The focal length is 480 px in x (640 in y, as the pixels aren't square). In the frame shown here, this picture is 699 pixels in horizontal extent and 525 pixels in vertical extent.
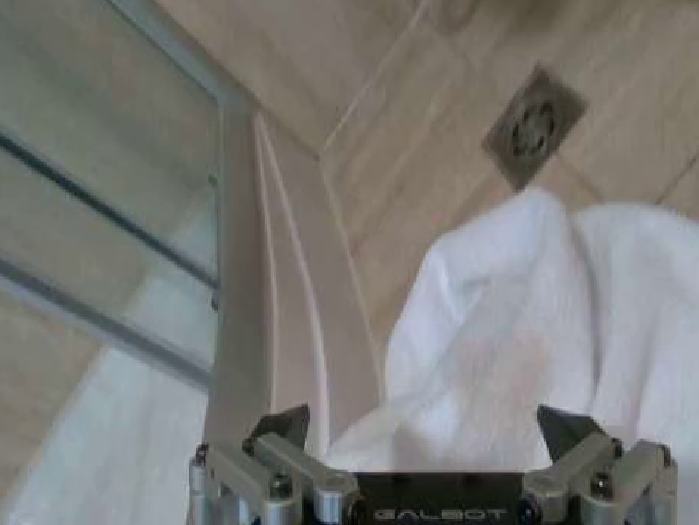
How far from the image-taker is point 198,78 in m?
0.724

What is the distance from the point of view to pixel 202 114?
2.471 feet

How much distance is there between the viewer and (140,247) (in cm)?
79.5

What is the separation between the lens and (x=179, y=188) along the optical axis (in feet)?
2.575

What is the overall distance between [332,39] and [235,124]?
0.193m

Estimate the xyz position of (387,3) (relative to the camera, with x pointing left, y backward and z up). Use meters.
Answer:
(-0.064, -0.780, 0.319)

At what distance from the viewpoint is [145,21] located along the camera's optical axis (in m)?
0.679

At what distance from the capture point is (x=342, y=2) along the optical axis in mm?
762

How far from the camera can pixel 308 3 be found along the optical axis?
0.753m

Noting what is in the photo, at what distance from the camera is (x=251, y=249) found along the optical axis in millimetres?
563

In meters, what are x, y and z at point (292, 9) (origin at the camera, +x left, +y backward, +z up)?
(0.085, -0.752, 0.294)
